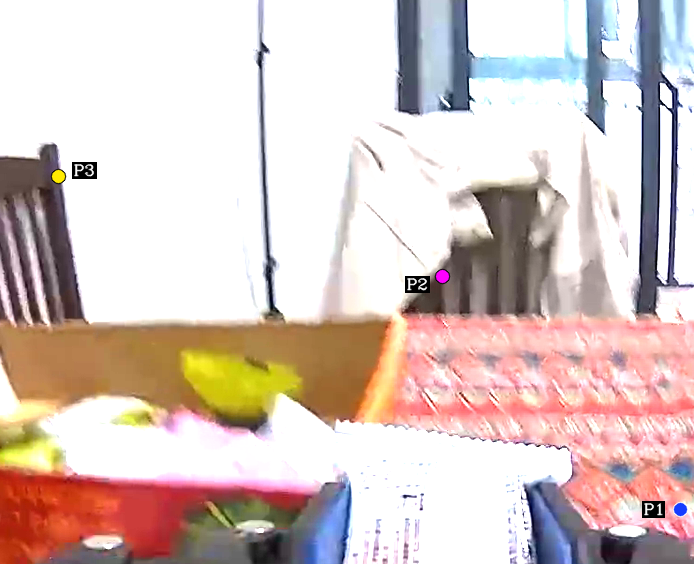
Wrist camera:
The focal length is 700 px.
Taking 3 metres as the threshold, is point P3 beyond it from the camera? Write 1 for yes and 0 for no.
0
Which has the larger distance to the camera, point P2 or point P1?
Point P2
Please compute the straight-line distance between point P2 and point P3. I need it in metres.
Around 0.75 metres
